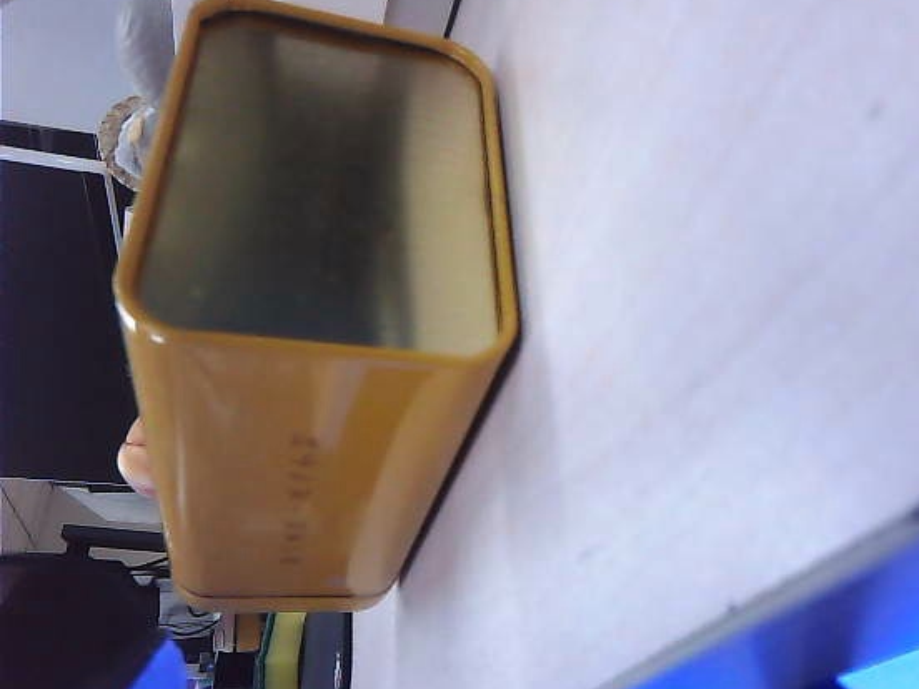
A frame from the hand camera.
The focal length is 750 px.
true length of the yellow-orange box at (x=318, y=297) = 0.156 m.
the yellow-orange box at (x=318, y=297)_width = 0.060 m.
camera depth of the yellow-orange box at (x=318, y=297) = 0.118 m.
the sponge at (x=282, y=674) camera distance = 0.637 m.
